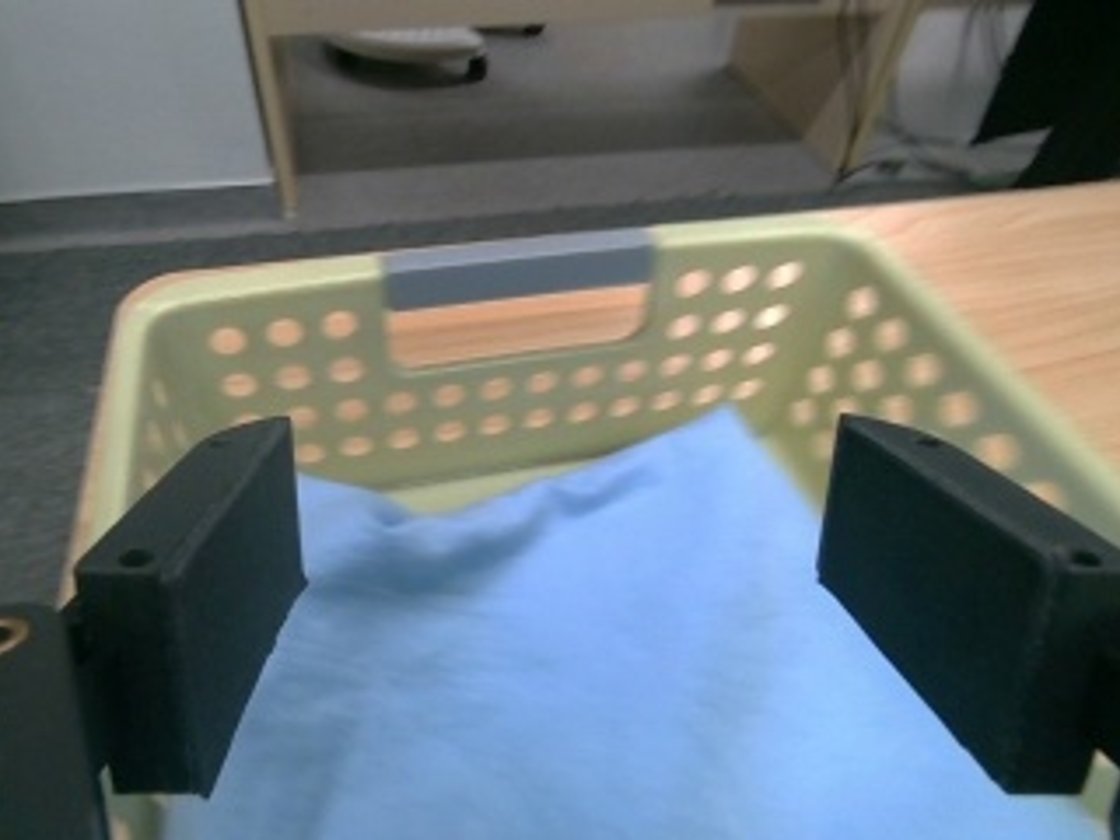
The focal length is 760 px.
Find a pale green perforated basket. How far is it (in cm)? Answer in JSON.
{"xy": [796, 330], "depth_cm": 24.8}
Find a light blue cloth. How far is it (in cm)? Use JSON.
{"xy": [666, 659], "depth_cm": 17.6}
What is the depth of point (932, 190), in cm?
160.3
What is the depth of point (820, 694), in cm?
17.7
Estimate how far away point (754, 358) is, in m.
0.256
